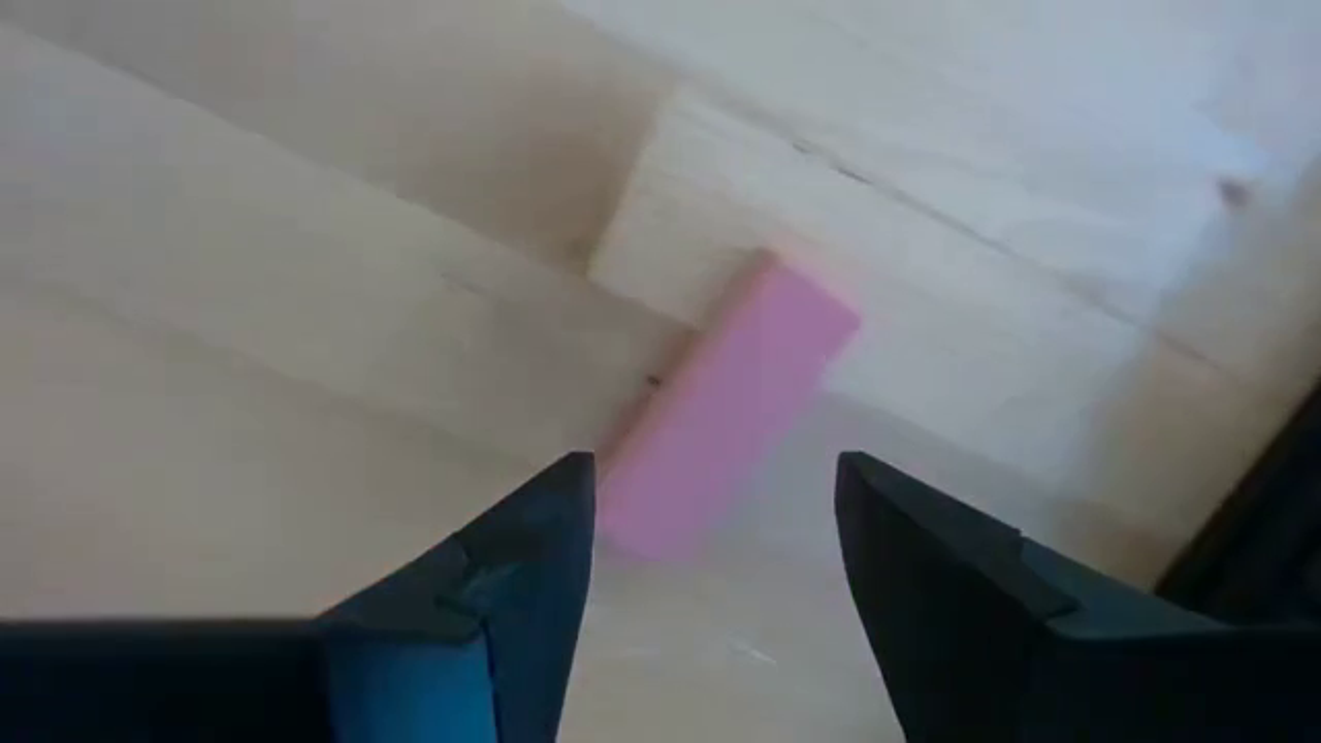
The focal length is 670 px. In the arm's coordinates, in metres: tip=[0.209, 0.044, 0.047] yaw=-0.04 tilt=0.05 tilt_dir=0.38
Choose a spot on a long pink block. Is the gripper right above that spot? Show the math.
Long pink block: pixel (723, 411)
Going straight down, the gripper lands at: (694, 366)
Offset right in the picture ≈ 0.007 m
Offset up in the picture ≈ -0.012 m
Picture right, in the arm's axes = (cos(yaw), sin(yaw)) = (cos(-0.04), sin(-0.04)) = (0.999, -0.040)
Picture up, in the arm's axes = (-sin(yaw), cos(yaw)) = (0.040, 0.999)
Move = offset right × picture right + offset up × picture up = 0.007 × (0.999, -0.040) + (-0.012) × (0.040, 0.999) = (0.007, -0.012) m
New position = tip + move = (0.209, 0.044) + (0.007, -0.012) = (0.216, 0.032) m
Distance to move = √(0.007² + (-0.012)²) = 0.014 m
Lined up (within 0.02 m)? 0.014 < 0.02, so yes
